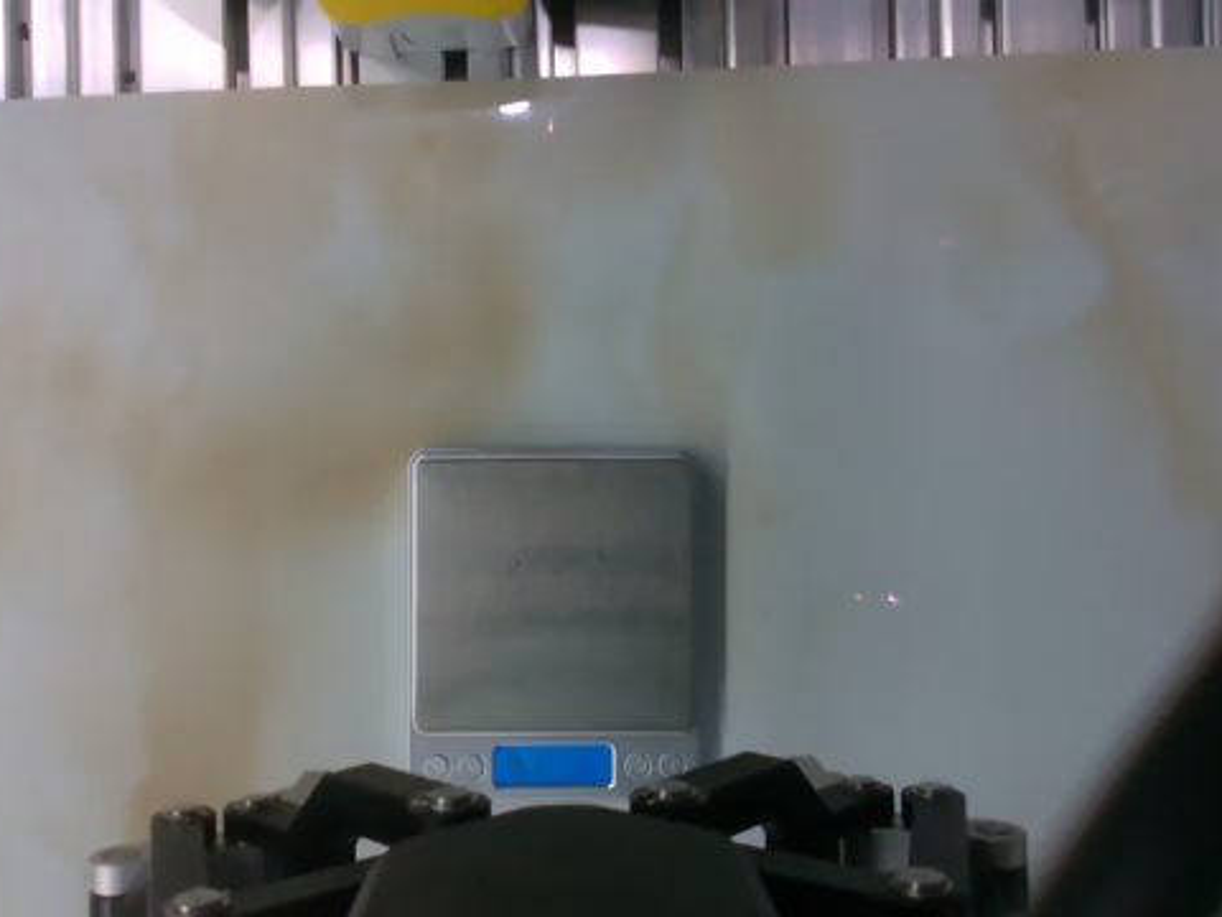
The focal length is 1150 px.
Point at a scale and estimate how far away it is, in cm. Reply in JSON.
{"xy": [563, 548], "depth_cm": 41.7}
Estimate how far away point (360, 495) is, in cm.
42.5
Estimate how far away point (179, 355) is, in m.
0.424
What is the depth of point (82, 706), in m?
0.422
